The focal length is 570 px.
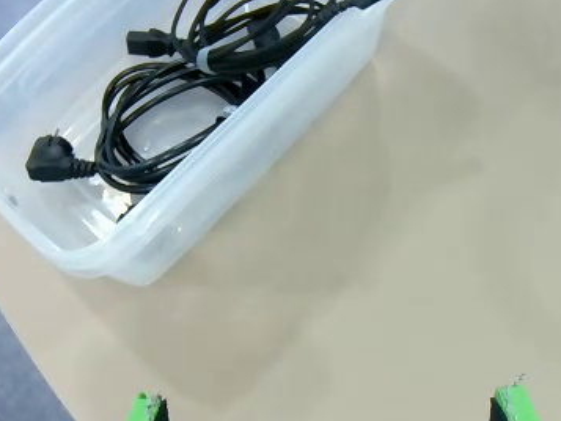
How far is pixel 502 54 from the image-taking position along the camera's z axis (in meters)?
0.469

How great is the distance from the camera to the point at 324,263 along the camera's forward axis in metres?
0.413

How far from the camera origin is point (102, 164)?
1.352 ft

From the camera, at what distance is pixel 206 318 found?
0.407 metres

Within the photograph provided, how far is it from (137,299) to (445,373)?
0.760 feet

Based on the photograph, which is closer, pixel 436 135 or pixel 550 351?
pixel 550 351

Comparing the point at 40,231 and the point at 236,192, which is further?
the point at 236,192

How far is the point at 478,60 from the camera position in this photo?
468 mm

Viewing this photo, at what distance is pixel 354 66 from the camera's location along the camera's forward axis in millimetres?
452

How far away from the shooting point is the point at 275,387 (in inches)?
14.99

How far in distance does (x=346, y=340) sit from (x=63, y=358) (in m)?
0.216

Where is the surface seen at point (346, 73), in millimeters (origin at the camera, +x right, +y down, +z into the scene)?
(52, -111, 448)

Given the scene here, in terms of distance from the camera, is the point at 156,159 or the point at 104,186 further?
the point at 104,186

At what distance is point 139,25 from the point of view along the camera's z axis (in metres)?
0.484

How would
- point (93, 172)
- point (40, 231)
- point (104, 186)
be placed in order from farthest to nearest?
point (104, 186) → point (93, 172) → point (40, 231)

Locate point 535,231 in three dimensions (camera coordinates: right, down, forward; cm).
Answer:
(19.2, 1.4, 40.2)

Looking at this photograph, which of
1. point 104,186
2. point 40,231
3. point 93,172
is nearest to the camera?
point 40,231

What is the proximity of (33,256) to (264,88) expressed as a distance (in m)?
0.248

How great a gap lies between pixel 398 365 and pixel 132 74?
1.045ft

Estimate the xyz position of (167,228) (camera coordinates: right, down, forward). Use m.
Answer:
(-0.074, 0.011, 0.369)

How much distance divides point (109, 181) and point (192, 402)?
0.177m

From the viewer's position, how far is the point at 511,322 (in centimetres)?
37.7

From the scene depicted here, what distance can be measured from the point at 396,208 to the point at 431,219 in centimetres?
2.7
